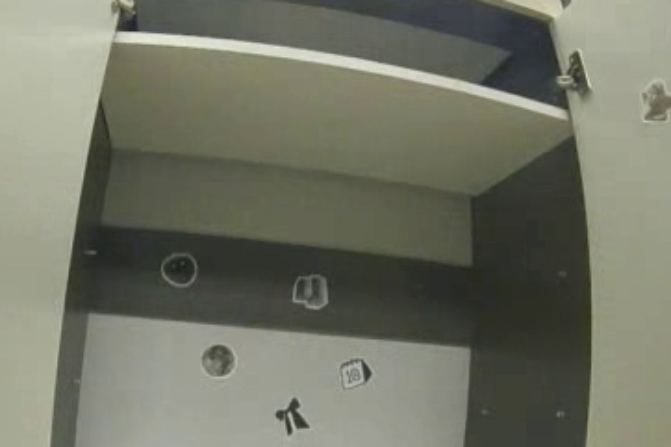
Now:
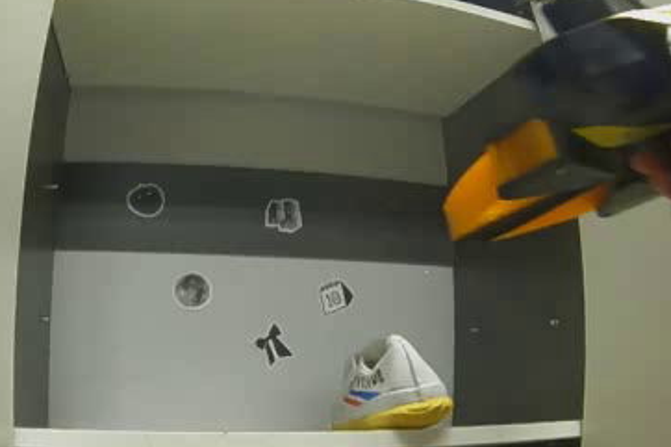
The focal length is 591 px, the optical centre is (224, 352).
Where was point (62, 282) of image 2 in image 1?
[93, 347]
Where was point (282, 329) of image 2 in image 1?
[302, 402]
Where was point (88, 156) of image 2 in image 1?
[126, 222]
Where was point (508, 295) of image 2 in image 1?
[520, 380]
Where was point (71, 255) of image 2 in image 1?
[104, 319]
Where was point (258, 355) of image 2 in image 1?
[277, 426]
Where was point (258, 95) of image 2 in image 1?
[295, 169]
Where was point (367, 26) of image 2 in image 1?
[404, 112]
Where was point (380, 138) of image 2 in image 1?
[410, 216]
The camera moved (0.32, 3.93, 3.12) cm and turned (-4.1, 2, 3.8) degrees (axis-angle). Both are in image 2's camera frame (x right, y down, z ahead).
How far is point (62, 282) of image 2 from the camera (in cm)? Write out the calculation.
In image 1: (93, 347)
Lens distortion: too large to triangulate
Depth: about 65.1 cm
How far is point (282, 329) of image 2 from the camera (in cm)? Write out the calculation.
In image 1: (302, 402)
Lens distortion: too large to triangulate
Depth: about 67.4 cm
